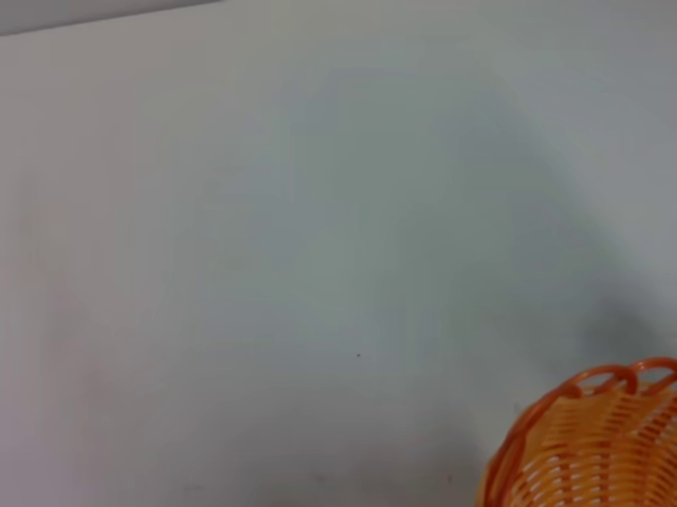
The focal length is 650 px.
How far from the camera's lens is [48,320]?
33.1cm

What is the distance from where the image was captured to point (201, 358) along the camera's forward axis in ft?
1.077

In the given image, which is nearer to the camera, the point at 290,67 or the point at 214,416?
the point at 214,416

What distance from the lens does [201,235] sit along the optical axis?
0.363 m

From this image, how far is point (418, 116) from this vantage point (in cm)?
41.6

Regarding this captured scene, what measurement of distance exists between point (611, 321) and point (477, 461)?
112 mm

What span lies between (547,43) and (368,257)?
0.220 meters

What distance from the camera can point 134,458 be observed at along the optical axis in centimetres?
30.4

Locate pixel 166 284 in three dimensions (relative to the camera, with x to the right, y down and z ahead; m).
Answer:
(-0.091, 0.013, 0.346)

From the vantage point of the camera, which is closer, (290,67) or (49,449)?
(49,449)

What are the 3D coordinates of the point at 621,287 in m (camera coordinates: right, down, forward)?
(0.159, 0.015, 0.367)

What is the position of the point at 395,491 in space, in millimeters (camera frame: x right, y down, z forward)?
(27, 108, 304)

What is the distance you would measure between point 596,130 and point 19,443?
1.230 ft

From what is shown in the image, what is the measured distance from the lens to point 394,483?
12.06 inches

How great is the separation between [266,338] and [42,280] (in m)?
0.121

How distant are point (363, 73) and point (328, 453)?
24.9cm

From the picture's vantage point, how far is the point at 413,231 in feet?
1.225

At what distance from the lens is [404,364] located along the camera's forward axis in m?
0.334

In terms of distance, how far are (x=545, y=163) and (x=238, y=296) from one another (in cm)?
20.7

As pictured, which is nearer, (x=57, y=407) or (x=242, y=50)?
(x=57, y=407)

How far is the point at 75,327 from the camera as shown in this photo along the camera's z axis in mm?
330
